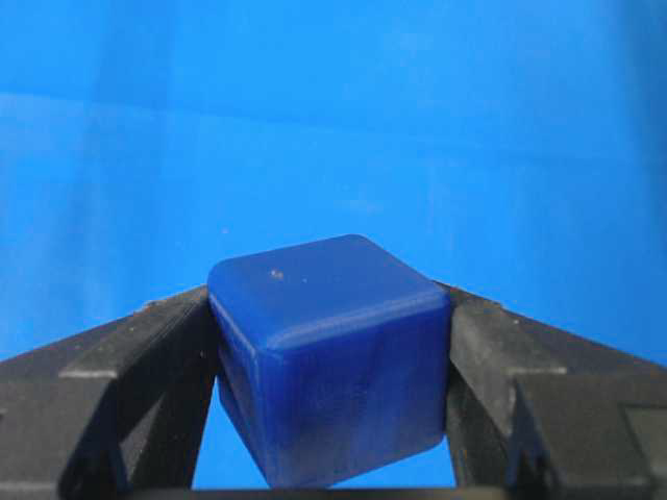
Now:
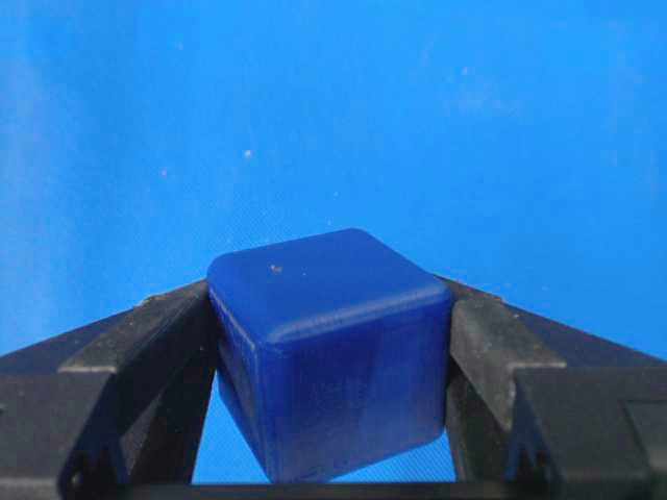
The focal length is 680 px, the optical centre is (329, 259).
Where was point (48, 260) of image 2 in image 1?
[101, 274]
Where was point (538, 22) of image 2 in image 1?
[378, 145]
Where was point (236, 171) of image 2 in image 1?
[209, 225]
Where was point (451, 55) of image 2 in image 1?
[330, 163]
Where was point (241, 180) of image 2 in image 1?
[212, 230]
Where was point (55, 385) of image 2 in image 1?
on the gripper
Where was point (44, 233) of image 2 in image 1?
[98, 260]
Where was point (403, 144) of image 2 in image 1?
[304, 209]
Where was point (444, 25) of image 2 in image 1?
[326, 147]
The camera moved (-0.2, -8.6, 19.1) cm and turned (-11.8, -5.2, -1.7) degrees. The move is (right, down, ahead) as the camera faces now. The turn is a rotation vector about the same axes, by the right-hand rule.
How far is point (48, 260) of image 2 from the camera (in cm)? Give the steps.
Same point in image 1: (101, 274)
Lens distortion: small
Corrected for the turn = (101, 274) rotated by (11.8, 5.2, 1.7) degrees = (166, 128)
Parallax in y = 128 − 260 = -132 px
Pixels from centre = 128 − 259 = -131 px
Depth = (focal length × move down − pixels from centre × move ahead) / parallax = (680 × (-8.6) − (-131) × 19.1) / (-132) = (-5848 − (-2502.1)) / (-132) = -3345.9 / (-132) = 25.3 cm
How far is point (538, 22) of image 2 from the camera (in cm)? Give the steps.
Same point in image 1: (378, 145)
Lens distortion: small
Corrected for the turn = (378, 145) rotated by (11.8, 5.2, 1.7) degrees = (451, -6)
Parallax in x = 451 − 538 = -87 px
Pixels from centre = 451 − 329 = 122 px
Depth = (focal length × move right − pixels from centre × move ahead) / parallax = (680 × (-0.2) − 122 × 19.1) / (-87) = (-136 − 2330.2) / (-87) = -2466.2 / (-87) = 28.3 cm
